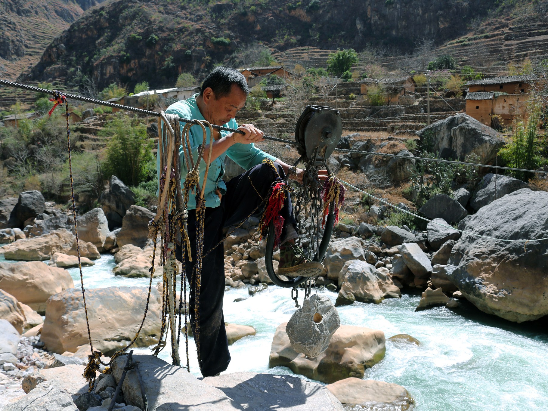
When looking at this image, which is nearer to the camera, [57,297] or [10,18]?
[57,297]

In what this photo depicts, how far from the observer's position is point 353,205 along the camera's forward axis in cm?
1382

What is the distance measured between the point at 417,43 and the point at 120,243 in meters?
53.6

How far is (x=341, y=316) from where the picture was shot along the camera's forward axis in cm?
749

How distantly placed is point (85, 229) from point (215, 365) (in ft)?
43.7

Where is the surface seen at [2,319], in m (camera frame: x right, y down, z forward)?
(-3.41, 1.44, 5.63)

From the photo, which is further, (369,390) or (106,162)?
(106,162)

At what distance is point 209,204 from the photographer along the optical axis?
268 cm

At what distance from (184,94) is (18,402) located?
38423mm

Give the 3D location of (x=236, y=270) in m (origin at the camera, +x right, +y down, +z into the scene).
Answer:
(-0.92, 1.61, 10.87)

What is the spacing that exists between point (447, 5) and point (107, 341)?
64.9 metres

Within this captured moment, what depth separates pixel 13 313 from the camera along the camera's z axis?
20.7 ft

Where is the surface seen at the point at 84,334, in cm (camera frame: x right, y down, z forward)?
(-248, 169, 584)

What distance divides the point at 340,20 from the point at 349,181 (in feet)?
189

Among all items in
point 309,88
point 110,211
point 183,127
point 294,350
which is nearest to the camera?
point 183,127

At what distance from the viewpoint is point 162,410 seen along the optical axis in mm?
2104

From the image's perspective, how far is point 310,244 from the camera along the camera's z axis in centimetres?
264

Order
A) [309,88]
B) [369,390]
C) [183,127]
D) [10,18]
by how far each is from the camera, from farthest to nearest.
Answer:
[10,18] > [309,88] > [369,390] > [183,127]

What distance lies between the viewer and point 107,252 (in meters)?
14.8

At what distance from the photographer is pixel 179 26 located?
225 ft

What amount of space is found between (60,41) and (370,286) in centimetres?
7610

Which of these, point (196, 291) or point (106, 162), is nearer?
point (196, 291)

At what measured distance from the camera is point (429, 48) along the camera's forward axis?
51.8 metres
